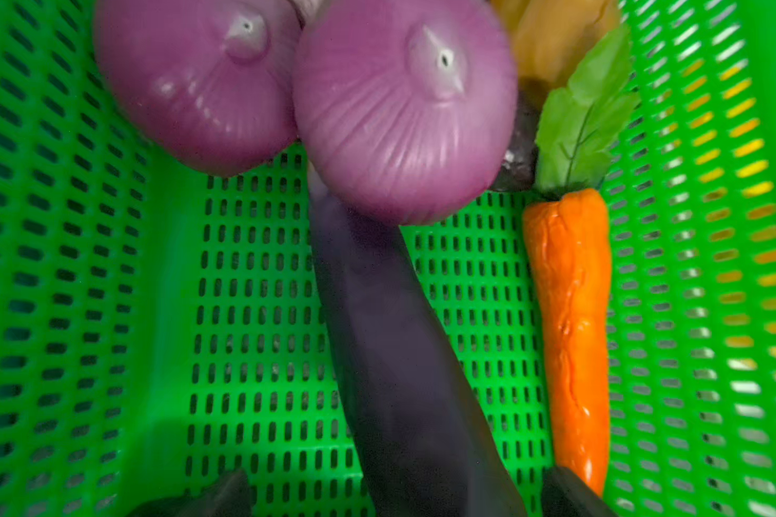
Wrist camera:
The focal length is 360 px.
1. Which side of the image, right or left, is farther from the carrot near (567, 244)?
left
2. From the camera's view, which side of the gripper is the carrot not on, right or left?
left
